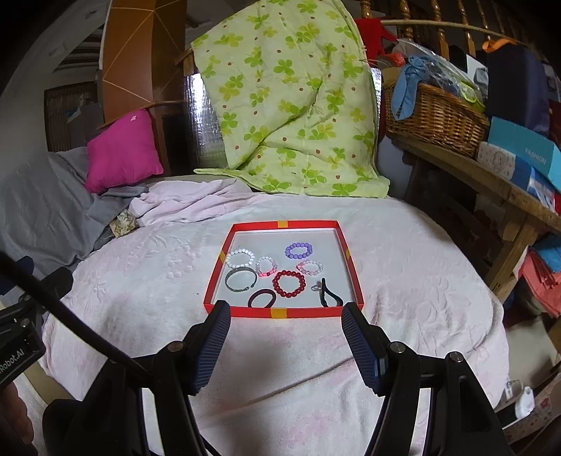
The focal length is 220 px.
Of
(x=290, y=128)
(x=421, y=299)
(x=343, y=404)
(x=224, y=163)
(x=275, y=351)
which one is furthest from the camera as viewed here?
(x=224, y=163)

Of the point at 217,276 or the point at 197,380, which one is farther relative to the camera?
the point at 217,276

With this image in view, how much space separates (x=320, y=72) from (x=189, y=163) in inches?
33.14

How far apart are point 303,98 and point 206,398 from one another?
1.060m

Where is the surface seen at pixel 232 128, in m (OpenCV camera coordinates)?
(-0.248, -0.564, 0.890)

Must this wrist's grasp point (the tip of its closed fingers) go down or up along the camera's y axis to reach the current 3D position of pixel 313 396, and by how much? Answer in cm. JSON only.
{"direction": "down", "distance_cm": 15.8}

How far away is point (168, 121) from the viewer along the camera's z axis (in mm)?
840

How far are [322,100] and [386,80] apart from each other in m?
0.314

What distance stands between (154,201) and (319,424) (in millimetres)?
803

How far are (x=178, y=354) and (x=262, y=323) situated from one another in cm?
27.7

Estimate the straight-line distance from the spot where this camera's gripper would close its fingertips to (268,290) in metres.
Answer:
0.257

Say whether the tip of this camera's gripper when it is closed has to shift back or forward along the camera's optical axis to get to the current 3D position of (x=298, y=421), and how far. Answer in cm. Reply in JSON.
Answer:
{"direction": "forward", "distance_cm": 7.9}

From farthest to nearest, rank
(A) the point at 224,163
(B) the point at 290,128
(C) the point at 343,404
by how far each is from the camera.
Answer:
(A) the point at 224,163 → (B) the point at 290,128 → (C) the point at 343,404

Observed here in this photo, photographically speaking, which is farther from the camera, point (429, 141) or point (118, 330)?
point (429, 141)

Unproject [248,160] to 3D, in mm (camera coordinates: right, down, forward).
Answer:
(-178, -426, 990)

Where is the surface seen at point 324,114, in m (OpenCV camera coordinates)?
(0.183, -0.611, 0.844)

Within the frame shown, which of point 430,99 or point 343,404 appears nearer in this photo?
point 343,404

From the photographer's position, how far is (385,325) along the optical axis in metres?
0.310

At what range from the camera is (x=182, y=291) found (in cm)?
39.4

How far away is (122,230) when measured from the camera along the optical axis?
1.978 feet

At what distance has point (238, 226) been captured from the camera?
0.539 meters

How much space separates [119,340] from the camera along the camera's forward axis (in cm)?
28.3

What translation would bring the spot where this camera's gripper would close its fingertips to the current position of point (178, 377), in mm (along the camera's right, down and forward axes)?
(-38, 9, -71)

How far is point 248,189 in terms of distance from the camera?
0.798 metres

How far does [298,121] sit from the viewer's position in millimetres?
876

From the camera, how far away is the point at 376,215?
2.053 ft

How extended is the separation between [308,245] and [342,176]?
0.494m
